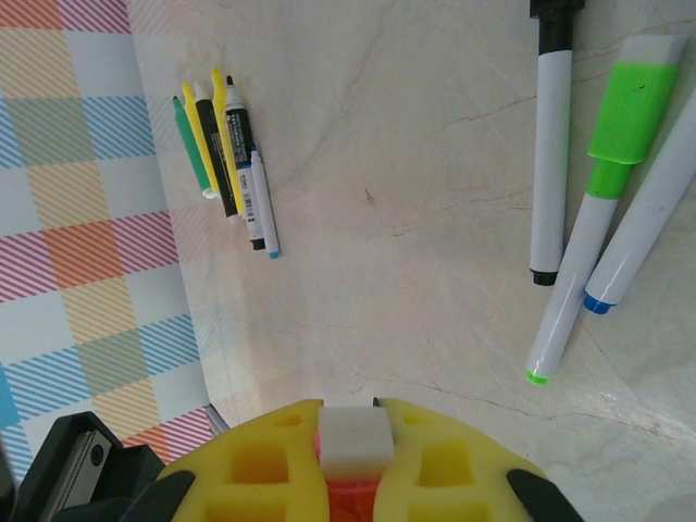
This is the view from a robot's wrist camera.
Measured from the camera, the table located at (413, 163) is 19.3 centimeters away.
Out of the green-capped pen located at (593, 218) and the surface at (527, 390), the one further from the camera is the surface at (527, 390).
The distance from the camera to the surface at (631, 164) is 11.5 centimeters.
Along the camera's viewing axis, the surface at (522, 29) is 13.8 centimeters out.
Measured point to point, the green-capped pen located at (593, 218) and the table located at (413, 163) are 8.6 centimeters apart.
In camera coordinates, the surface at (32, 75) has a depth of 56.4 centimeters.
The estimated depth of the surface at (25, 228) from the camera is 57.8 centimeters.
